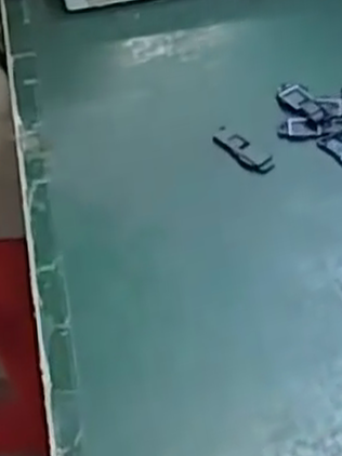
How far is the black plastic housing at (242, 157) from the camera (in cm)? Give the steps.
Edges: (215, 134), (271, 170)
True size ≈ 3.6 cm
Size in the image = sqrt((271 - 215)^2 + (170 - 134)^2) = 67 px
Focal length ≈ 850 px
Depth = focal length * true size / size in the image = 850 * 3.6 / 67 = 45.7 cm
